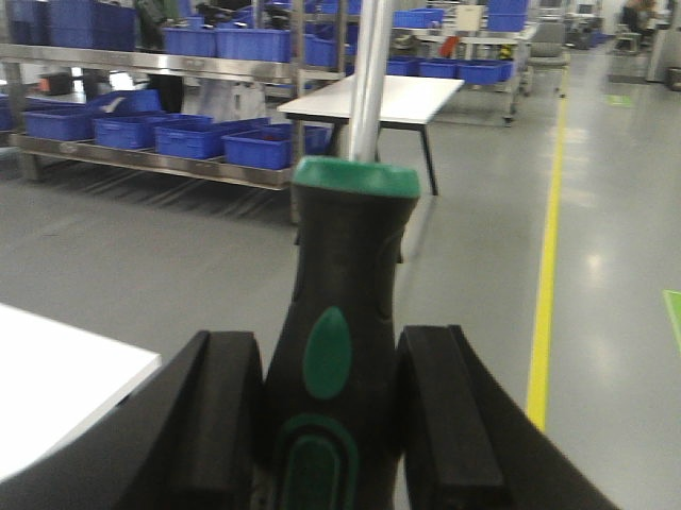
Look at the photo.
distant one of pixel (x=170, y=425), pixel (x=115, y=134)	Pixel (x=115, y=134).
pixel (x=275, y=35) camera distance	2.38 metres.
real distance pixel (x=517, y=457) to pixel (x=170, y=425)	0.05 metres.
depth difference (pixel (x=218, y=286) farther than pixel (x=517, y=457))	2.20 metres.
pixel (x=142, y=256) depth value	2.51 metres.
